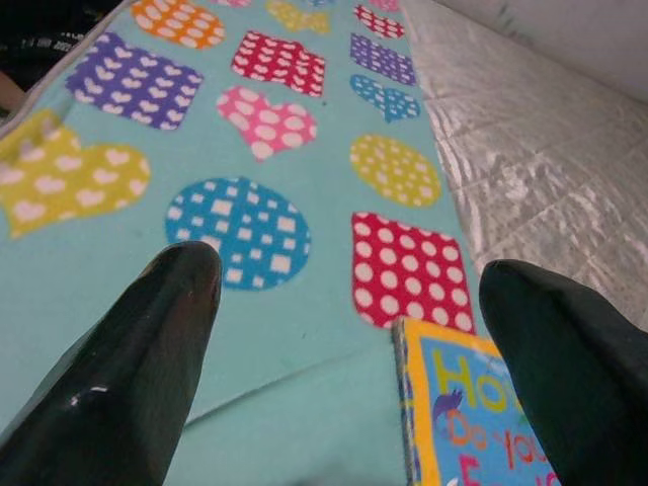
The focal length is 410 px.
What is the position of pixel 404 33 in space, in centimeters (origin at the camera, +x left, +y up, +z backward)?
(-16.4, 45.6, -89.5)

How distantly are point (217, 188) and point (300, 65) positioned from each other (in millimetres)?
311

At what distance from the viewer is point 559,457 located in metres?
0.074

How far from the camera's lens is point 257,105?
1.651ft

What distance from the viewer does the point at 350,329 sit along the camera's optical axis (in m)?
0.343

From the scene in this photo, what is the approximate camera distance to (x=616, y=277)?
0.575 m

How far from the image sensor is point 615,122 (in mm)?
1124

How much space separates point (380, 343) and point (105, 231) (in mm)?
235

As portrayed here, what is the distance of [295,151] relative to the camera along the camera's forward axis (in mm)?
474

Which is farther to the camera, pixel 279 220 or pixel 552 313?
pixel 279 220

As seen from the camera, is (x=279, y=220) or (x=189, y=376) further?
(x=279, y=220)

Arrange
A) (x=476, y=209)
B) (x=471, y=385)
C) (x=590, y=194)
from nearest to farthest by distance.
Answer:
(x=471, y=385), (x=476, y=209), (x=590, y=194)

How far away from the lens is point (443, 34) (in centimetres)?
101.8

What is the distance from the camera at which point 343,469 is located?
0.261 meters

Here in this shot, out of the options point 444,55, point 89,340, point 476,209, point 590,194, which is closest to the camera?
point 89,340

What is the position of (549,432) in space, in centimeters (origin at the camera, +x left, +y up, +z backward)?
(-4.0, -3.5, -7.6)

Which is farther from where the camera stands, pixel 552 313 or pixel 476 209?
pixel 476 209

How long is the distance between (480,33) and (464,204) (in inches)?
34.18

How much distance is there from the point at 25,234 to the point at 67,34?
0.804 metres

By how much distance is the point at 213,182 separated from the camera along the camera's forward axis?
39.4 cm

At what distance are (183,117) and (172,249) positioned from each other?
1.281 ft

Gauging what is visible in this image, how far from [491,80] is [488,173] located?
0.421 meters

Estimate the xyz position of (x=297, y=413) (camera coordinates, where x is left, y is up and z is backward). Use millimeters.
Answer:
(21, -111, -270)
